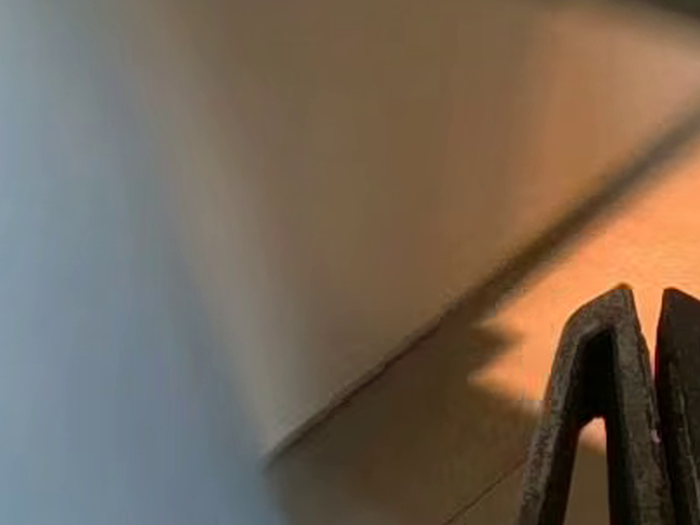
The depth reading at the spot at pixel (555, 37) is 1.34 m.
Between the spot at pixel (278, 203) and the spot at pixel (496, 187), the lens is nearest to the spot at pixel (278, 203).
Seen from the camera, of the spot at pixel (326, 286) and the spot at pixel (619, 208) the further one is the spot at pixel (619, 208).
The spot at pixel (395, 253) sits 1.26 m from the camera.
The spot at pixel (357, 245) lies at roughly 1.20 m from the camera.
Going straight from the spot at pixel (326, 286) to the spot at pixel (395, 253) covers 0.11 m.
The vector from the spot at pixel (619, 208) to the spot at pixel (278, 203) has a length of 0.67 m.
